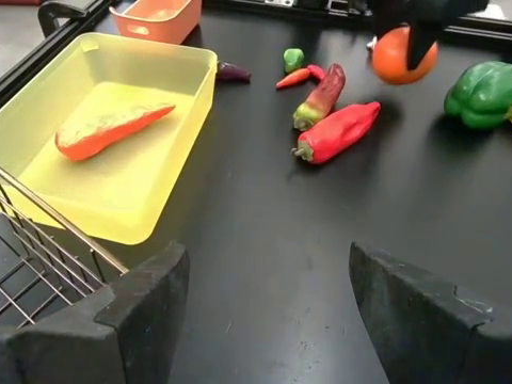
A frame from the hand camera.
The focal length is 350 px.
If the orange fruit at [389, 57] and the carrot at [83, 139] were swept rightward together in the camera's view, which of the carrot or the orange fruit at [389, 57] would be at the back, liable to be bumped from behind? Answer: The carrot
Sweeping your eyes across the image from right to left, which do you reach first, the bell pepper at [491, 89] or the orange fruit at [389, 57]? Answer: The bell pepper
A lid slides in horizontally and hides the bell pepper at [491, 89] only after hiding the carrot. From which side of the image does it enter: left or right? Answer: Left
